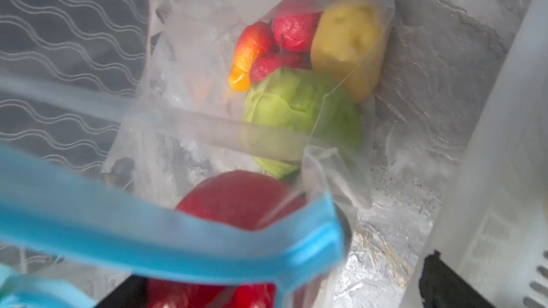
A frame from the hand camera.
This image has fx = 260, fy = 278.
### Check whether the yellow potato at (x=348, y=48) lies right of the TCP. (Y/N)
Y.

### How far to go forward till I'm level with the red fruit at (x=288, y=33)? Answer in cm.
19.5 cm from the fingertips.

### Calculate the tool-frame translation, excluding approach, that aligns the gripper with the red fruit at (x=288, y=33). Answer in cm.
To line the gripper up with the red fruit at (x=288, y=33) in its own frame, it should move 0.1 cm left and 4.8 cm up.

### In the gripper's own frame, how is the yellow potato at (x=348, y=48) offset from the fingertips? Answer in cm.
Go 5.0 cm right, 4.2 cm up and 16.0 cm forward.

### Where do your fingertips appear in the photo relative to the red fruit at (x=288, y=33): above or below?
In the photo, the fingertips are below the red fruit at (x=288, y=33).

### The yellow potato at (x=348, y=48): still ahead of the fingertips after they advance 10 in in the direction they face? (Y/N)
N.

